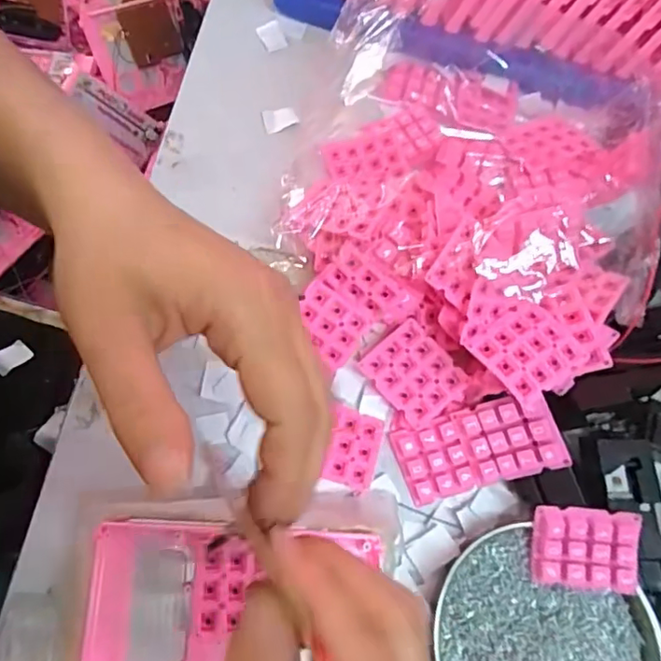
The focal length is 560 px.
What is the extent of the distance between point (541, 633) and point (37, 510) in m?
0.323

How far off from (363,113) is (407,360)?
8.52 inches

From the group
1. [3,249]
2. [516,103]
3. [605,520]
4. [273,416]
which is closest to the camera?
[273,416]

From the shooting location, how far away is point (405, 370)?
0.398 meters

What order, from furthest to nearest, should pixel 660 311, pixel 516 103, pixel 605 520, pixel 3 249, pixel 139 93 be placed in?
1. pixel 139 93
2. pixel 3 249
3. pixel 516 103
4. pixel 660 311
5. pixel 605 520

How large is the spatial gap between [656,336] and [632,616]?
184 mm

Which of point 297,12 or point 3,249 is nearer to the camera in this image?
point 297,12

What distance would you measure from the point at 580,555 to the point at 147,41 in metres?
0.729

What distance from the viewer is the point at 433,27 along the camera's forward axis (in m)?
0.472

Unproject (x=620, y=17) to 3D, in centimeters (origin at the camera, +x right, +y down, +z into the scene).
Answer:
(22.0, -24.4, 45.3)

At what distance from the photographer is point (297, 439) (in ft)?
0.598

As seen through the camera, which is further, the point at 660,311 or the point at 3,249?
the point at 3,249

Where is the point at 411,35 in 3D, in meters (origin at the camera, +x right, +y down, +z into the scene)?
(0.067, -0.254, 0.478)

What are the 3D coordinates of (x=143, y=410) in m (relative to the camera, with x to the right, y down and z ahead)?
(-0.055, 0.023, 0.158)

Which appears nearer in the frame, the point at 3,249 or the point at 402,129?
the point at 402,129

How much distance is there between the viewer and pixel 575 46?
479mm

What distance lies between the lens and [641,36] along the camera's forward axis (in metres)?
0.462

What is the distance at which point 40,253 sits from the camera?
64.7 cm

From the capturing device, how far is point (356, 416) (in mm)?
392

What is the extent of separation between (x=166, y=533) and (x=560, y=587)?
0.245m

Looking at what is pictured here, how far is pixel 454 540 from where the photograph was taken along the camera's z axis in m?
0.385

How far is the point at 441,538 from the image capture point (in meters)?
0.383

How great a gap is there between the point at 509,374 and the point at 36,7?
0.866 meters
